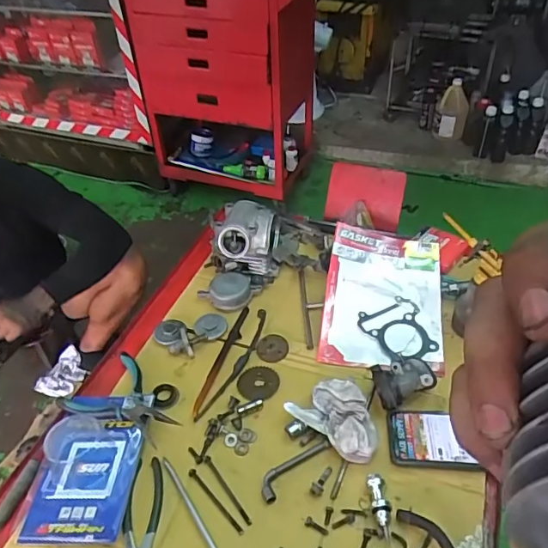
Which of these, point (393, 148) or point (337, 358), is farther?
point (393, 148)

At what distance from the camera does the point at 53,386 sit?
63.17 inches

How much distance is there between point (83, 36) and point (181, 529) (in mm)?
2066

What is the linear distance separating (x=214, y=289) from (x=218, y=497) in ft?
1.13

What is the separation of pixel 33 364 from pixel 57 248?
1.460 ft

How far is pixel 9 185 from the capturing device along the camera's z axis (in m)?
1.28

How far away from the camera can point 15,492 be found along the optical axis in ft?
2.12

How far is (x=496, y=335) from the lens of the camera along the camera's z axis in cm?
16.0

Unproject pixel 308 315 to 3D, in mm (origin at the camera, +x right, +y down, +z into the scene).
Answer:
(59, 71, 864)

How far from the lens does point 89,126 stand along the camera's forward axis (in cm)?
242.1

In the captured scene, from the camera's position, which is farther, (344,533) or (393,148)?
(393,148)

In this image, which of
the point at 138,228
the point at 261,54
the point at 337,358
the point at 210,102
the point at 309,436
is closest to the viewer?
the point at 309,436

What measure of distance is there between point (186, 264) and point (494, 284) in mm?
855

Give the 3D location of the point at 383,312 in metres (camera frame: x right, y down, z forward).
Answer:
(0.181, 0.063, 0.839)

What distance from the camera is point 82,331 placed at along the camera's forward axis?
1.55 m

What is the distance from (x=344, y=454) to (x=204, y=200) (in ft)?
6.15

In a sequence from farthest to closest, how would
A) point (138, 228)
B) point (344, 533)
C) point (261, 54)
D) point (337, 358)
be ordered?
point (138, 228)
point (261, 54)
point (337, 358)
point (344, 533)

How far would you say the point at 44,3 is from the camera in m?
2.13

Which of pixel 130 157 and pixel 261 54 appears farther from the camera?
pixel 130 157

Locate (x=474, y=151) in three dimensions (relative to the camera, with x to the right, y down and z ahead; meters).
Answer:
(0.982, -0.599, 2.491)

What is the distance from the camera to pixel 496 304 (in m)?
0.17

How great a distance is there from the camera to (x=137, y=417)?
2.294 ft

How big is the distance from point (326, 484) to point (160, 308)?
43.9 centimetres
